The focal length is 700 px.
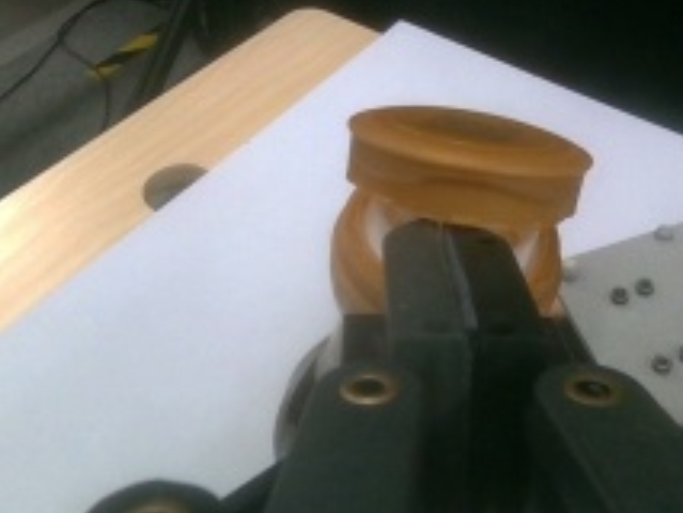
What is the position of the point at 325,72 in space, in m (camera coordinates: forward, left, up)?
(0.576, 0.013, 0.154)

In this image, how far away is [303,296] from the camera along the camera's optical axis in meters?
0.40

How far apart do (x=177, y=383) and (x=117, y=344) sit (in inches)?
1.64

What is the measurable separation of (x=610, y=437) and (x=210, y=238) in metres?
0.38

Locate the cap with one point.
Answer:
(469, 165)

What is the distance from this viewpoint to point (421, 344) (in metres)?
0.08

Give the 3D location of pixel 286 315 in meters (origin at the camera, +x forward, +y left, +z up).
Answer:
(0.389, 0.030, -0.033)

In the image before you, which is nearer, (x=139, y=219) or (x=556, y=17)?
(x=139, y=219)

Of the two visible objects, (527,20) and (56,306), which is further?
(527,20)

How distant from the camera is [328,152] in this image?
479 mm

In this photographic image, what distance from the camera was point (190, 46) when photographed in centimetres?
162.0

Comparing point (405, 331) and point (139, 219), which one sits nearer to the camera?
point (405, 331)

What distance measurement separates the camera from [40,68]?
1.65 meters

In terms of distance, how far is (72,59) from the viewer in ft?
5.53

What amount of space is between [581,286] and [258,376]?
0.725 feet

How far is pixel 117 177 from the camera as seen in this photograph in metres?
0.48

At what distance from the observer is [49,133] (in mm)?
1505
